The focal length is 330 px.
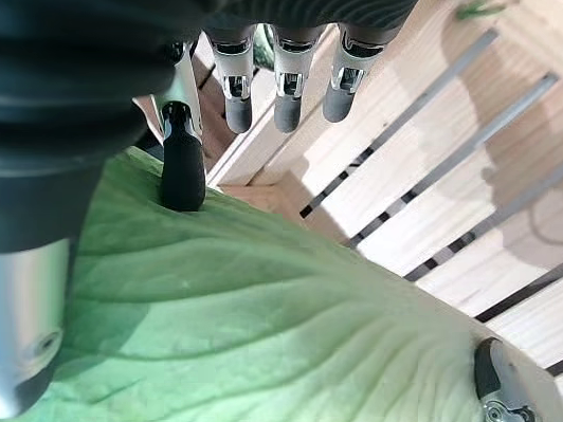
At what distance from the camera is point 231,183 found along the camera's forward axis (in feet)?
1.47

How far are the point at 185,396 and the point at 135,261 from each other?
0.04m

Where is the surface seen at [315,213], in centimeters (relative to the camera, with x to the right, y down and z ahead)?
(5.3, 0.3, 53.1)

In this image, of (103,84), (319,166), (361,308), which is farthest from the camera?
(319,166)

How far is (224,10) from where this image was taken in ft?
0.25

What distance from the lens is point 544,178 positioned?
39.2 centimetres

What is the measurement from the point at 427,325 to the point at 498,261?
37.2 centimetres

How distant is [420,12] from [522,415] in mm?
431

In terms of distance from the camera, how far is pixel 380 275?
4.92 inches

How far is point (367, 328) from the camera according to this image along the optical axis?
105 mm

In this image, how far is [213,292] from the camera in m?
0.09

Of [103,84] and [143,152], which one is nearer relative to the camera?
[103,84]

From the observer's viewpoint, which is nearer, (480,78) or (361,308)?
(361,308)

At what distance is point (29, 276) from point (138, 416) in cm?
4.5

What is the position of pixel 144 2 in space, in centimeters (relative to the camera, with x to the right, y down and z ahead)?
(-2.0, -3.1, 4.9)

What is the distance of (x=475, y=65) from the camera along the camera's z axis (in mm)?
417

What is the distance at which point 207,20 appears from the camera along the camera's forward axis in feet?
0.22

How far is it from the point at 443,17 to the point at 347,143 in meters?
0.19

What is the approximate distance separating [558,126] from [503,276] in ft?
0.58

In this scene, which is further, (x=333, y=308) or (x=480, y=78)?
(x=480, y=78)

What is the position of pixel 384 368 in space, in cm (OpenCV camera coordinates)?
(3.0, 4.7, 10.2)

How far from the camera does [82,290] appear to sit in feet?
0.28

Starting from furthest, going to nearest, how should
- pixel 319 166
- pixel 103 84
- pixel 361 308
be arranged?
pixel 319 166
pixel 361 308
pixel 103 84
